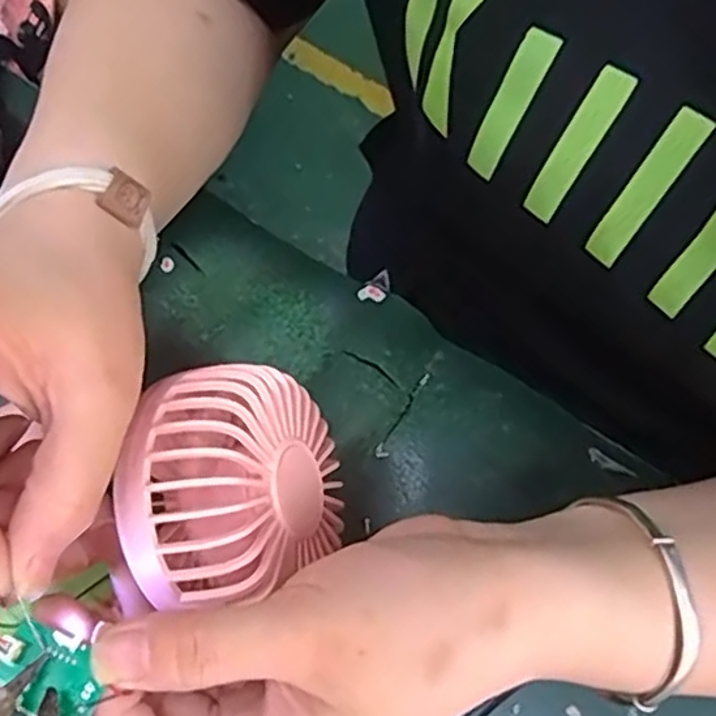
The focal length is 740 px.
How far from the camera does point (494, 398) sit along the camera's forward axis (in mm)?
323

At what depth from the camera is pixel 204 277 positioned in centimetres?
32.9

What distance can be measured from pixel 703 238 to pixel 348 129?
3.391 feet

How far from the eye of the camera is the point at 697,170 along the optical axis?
9.80 inches

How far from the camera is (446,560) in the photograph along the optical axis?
203 mm

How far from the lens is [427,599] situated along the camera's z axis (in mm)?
191

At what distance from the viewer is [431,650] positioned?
18.8cm

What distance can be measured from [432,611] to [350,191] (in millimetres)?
1056

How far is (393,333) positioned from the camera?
324mm

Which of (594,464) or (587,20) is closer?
(587,20)

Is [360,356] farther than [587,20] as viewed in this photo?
Yes

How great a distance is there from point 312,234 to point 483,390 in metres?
0.873

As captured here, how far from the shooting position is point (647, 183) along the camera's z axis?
0.838ft

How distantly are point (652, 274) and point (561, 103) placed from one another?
2.46 inches

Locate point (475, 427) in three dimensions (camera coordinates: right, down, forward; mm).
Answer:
(47, 30, 317)

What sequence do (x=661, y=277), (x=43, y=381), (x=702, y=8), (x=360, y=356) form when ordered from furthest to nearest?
(x=360, y=356), (x=661, y=277), (x=702, y=8), (x=43, y=381)

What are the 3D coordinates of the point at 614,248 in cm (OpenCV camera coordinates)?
(8.3, -3.5, 26.7)

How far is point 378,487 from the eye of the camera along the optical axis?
1.016 ft

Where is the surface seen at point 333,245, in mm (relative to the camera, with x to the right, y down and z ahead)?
(-44, -167, 1165)

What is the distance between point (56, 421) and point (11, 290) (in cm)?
3.6

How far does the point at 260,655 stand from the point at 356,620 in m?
0.027

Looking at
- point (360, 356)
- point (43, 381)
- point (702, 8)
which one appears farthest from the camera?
point (360, 356)
